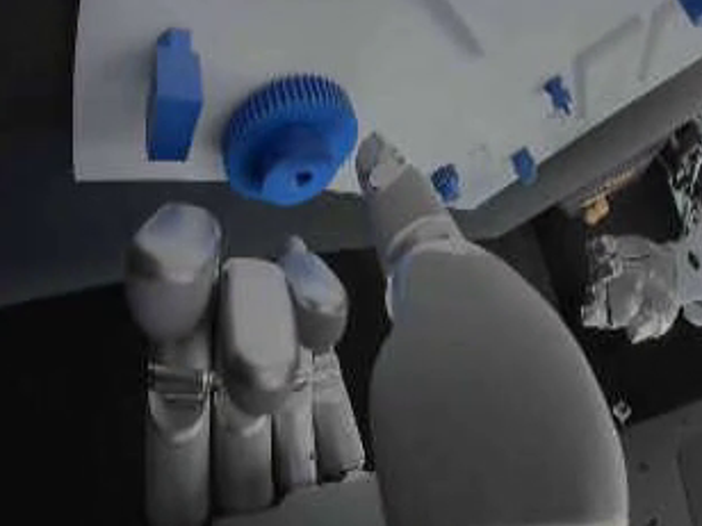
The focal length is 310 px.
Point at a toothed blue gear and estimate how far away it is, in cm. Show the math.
Pixel: (283, 146)
Endpoints: (290, 76), (290, 203)
Size in the image = 203 - 76 = 127 px
Physical size ≈ 4.5 cm
Depth = focal length * physical size / size in the image = 310 * 4.5 / 127 = 11.0 cm
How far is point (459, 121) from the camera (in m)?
0.175
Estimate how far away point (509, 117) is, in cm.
19.1
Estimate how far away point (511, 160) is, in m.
0.266
